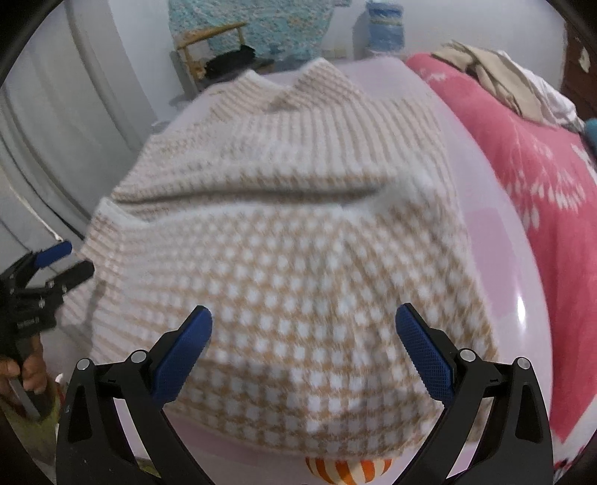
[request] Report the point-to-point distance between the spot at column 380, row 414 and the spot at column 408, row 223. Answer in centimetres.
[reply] Approximately 12.3cm.
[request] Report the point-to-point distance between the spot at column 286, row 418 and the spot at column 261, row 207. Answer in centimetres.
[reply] Approximately 14.1cm.
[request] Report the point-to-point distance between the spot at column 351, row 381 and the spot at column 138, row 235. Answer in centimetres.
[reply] Approximately 23.2cm.
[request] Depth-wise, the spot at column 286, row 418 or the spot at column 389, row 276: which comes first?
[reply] That would be the spot at column 286, row 418.
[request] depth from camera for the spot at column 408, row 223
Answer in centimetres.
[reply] Roughly 14.8cm from the viewpoint.
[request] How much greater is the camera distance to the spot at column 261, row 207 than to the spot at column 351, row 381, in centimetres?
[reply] Something like 6.2cm.
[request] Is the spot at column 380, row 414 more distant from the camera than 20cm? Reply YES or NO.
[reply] NO
